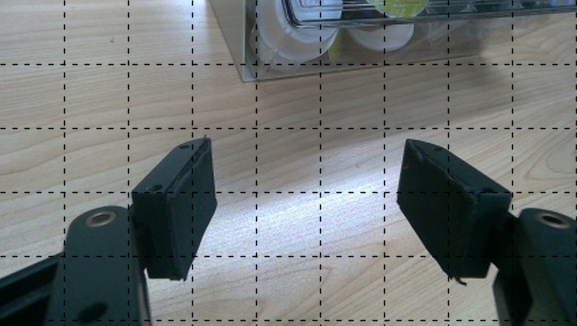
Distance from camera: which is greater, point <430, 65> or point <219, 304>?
Point <430, 65>.

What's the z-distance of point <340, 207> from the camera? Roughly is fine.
Approx. 18cm.

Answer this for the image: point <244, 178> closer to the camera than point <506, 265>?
No.

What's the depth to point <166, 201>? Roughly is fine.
Approx. 7cm.

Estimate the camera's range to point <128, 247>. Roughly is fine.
Approx. 6cm.

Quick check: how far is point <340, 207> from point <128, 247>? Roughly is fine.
Approx. 14cm.

